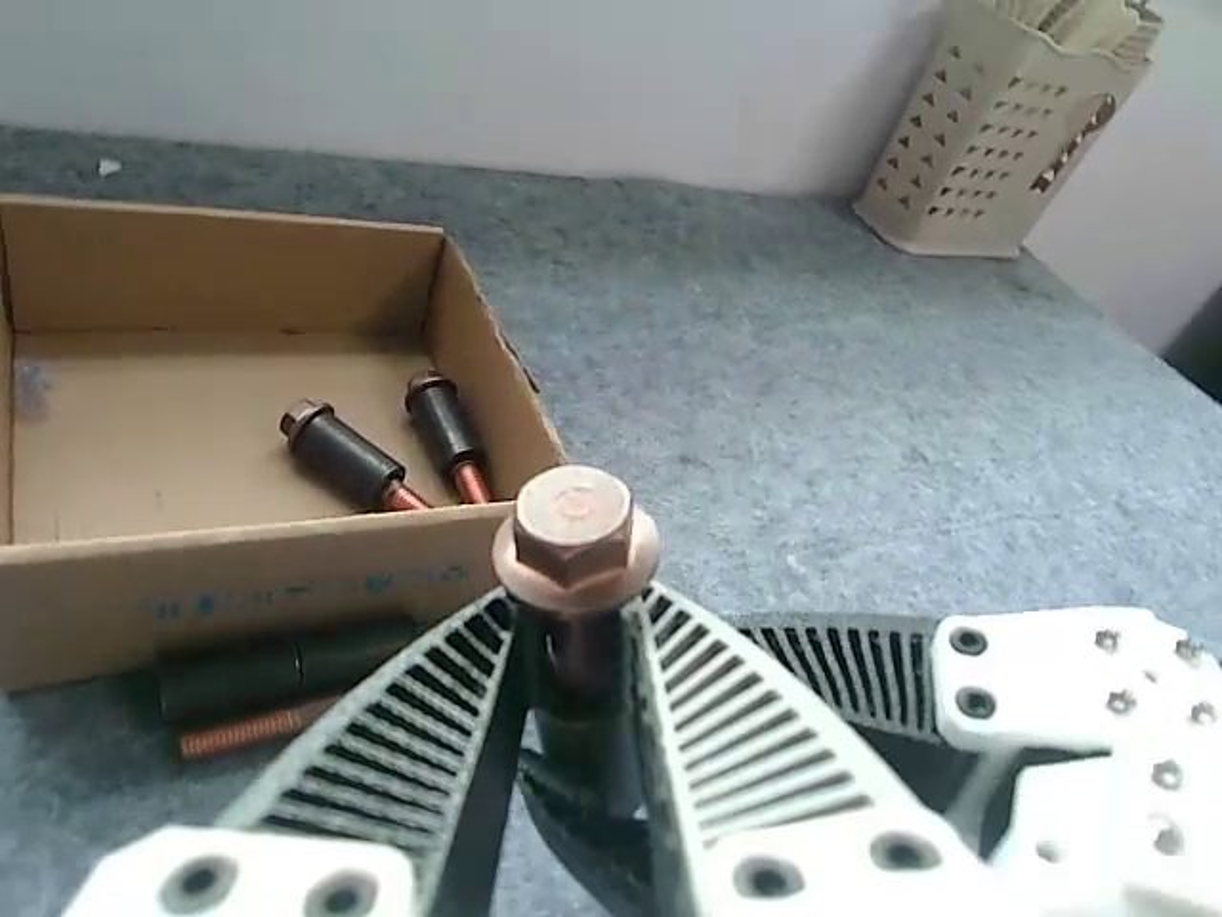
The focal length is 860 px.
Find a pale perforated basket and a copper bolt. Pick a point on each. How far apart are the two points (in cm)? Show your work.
Pale perforated basket: pixel (1007, 109), depth ≈ 54.8 cm
Copper bolt: pixel (205, 744), depth ≈ 22.0 cm
Gap in the image plane ≈ 46.0 cm
Depth gap = 54.8 - 22.0 = 32.8 cm
Straight-line distance = √(gap in the image plane² + depth gap²) = √(46.0² + 32.8²) = 56.5 cm
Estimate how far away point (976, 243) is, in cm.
62.5
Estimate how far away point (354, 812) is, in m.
0.081
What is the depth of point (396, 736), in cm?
9.0
